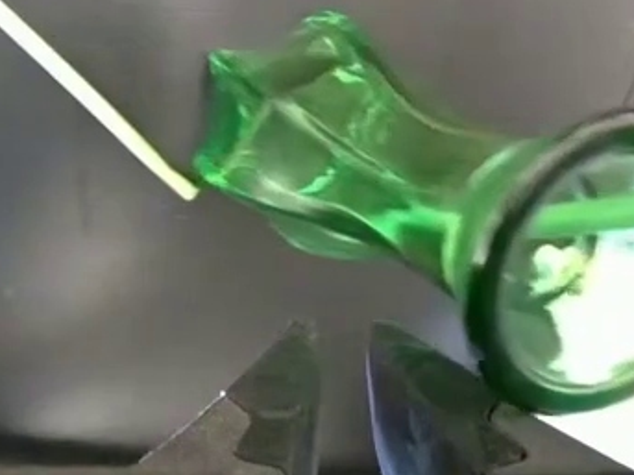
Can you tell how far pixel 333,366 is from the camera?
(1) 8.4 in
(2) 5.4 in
(1) 8.4 in
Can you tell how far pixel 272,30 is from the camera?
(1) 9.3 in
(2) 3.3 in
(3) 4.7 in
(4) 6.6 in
(4) 6.6 in
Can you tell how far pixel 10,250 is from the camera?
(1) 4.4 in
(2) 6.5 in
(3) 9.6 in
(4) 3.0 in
(2) 6.5 in
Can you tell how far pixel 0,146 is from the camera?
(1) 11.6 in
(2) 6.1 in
(2) 6.1 in
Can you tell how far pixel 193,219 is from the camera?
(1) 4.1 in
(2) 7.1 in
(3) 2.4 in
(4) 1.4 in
(2) 7.1 in
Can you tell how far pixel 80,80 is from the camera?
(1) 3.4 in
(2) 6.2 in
(2) 6.2 in
